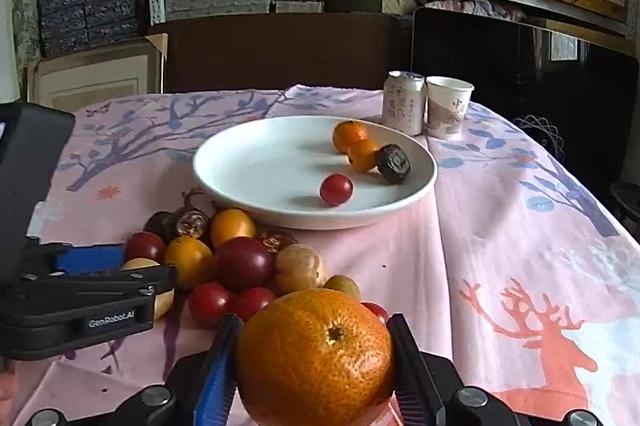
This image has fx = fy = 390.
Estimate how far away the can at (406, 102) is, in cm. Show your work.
True size: about 6.1 cm
Opposite edges: (383, 101), (425, 104)
Apparent size = sqrt((425 - 383)^2 + (104 - 101)^2) = 42 px
Depth = focal length * true size / apparent size = 390 * 6.1 / 42 = 56.6 cm
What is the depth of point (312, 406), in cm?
8.5
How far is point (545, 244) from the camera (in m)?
0.320
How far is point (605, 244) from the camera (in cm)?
31.1
